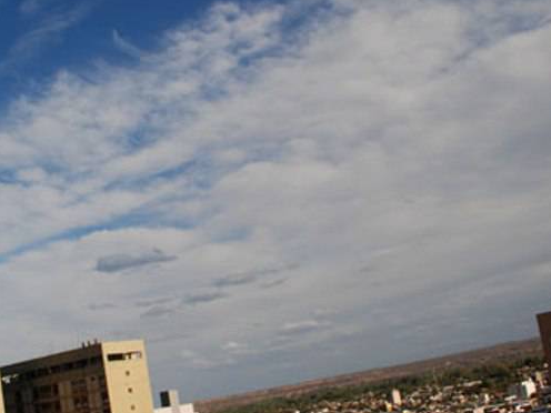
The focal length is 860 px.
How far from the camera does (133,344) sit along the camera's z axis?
247ft

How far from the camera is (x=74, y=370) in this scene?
2948 inches

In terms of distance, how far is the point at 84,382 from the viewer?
73.8 metres

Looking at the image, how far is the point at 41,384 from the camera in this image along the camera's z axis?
7786 cm
